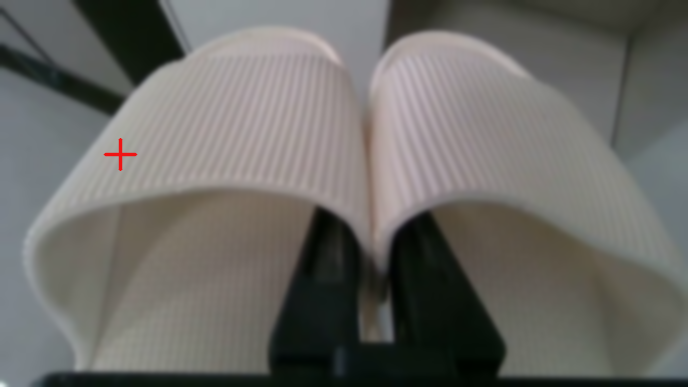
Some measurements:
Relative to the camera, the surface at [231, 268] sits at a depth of six inches.
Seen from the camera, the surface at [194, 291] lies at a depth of six inches.
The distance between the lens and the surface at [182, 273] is six inches.
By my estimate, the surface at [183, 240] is six inches from the camera.
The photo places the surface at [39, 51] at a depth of twenty-one inches.
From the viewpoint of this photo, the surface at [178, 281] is six inches away.
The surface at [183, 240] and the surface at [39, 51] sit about twenty-four inches from each other.
